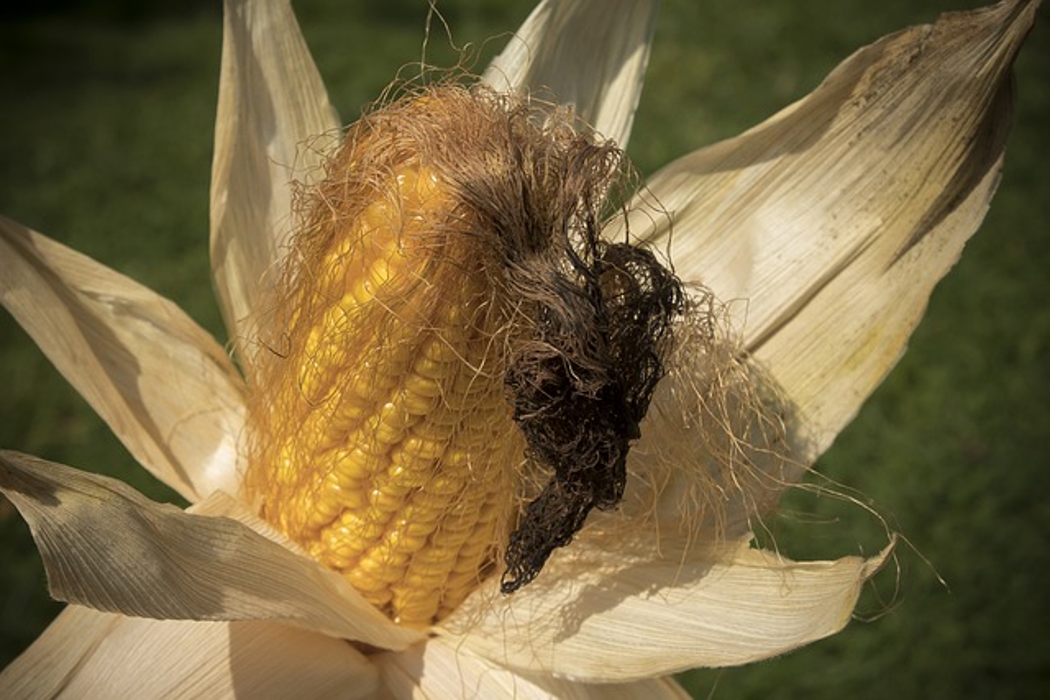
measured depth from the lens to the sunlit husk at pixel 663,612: 16 inches
